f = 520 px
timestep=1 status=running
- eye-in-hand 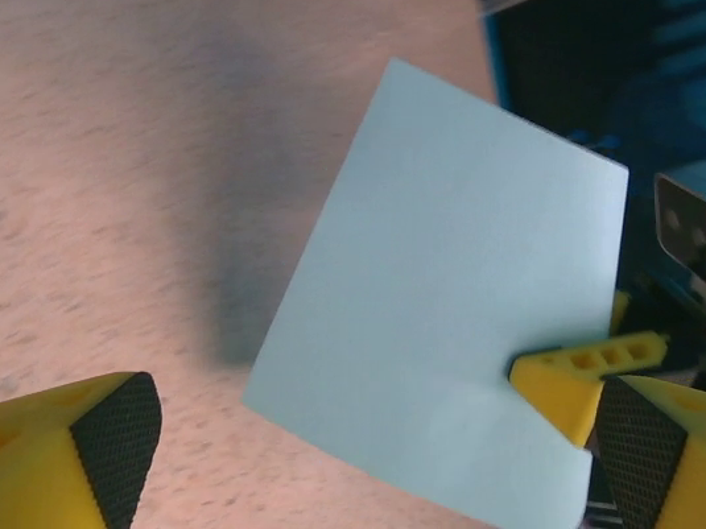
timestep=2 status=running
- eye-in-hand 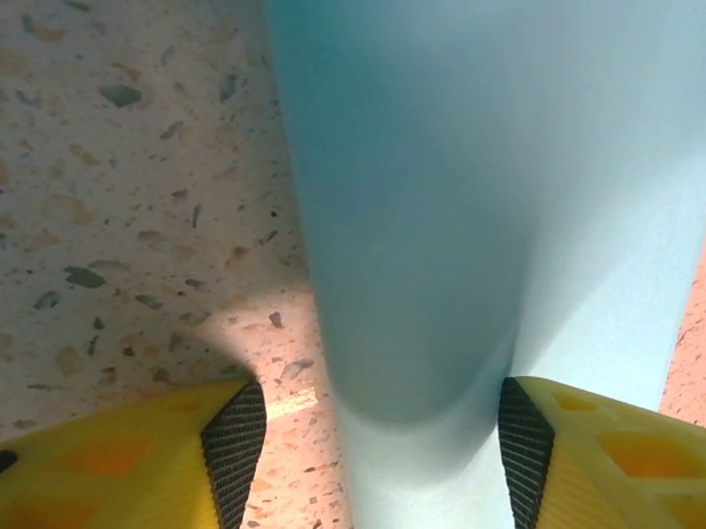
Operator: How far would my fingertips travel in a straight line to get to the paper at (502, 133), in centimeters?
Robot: 5
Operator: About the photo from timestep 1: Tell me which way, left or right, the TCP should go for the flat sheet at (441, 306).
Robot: right
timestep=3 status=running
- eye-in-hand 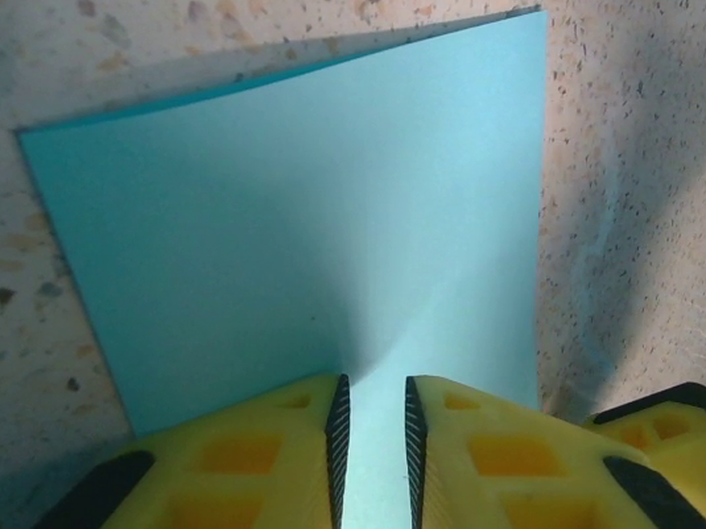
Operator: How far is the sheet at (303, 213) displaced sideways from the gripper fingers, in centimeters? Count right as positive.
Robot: -1
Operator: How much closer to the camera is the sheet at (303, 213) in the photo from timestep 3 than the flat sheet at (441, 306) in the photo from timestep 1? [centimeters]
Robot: 15
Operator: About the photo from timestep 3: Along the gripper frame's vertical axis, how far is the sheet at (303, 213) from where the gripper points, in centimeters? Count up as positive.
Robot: +4
